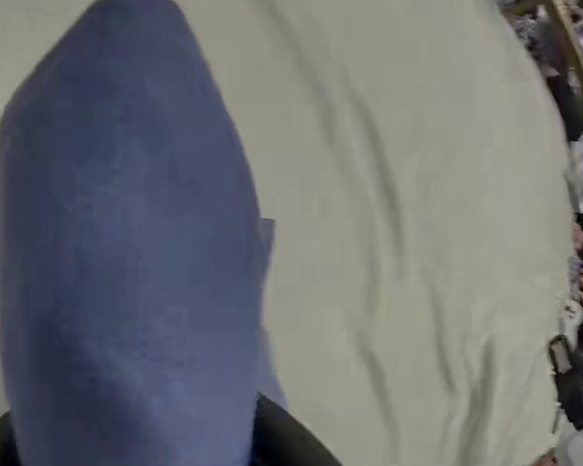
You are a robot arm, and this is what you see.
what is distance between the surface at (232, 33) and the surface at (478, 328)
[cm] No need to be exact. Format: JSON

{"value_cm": 46}

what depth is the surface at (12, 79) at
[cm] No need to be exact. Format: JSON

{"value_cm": 18}

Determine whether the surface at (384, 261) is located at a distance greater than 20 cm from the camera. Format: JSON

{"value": true}

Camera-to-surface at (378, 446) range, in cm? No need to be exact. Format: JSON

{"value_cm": 36}

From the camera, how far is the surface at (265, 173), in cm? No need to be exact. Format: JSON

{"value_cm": 28}

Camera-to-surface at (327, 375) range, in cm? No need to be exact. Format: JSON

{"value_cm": 31}

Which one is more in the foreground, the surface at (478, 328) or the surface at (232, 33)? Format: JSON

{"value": "surface at (232, 33)"}

